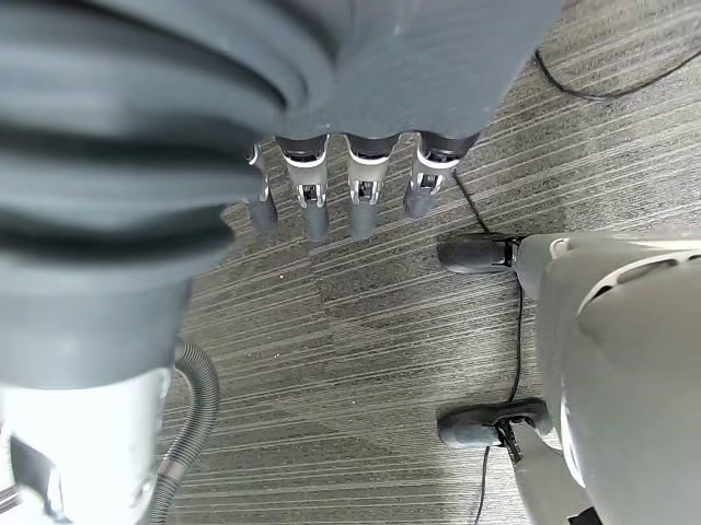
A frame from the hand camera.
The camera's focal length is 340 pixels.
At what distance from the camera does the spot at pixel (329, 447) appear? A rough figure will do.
0.73 meters or so.
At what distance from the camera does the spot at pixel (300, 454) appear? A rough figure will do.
0.75 meters or so.
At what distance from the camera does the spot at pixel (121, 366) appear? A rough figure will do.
0.06 meters or so.
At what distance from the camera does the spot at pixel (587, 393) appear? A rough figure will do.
0.14 meters or so.
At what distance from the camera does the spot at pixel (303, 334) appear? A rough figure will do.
0.71 meters or so.
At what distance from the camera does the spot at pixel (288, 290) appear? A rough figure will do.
0.71 meters or so.
